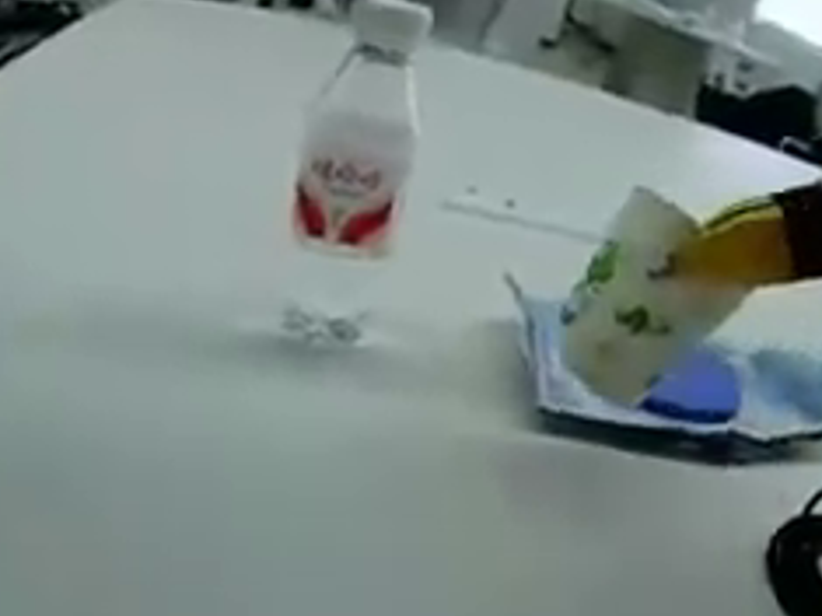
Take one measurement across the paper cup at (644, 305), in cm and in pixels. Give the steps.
Physical size: about 5.4 cm
Edge pixels: (592, 264), (693, 345)
Size in the image = sqrt((693 - 592)^2 + (345 - 264)^2) = 129 px
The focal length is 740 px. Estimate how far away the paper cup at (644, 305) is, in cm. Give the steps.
Distance = focal length * physical size / size in the image = 740 * 5.4 / 129 = 31.0 cm
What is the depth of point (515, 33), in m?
3.019
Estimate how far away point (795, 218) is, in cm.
24.6
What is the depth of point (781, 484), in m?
0.413
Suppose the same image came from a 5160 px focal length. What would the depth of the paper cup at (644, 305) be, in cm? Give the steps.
Distance = focal length * physical size / size in the image = 5160 * 5.4 / 129 = 216.0 cm
